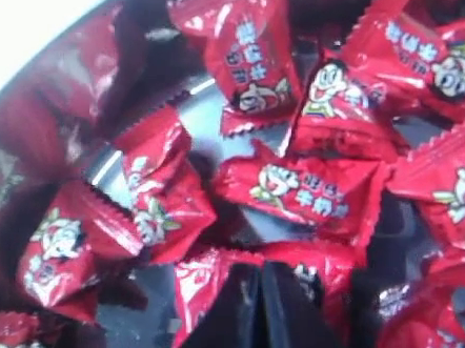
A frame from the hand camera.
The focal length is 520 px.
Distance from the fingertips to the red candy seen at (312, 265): 14 millimetres.
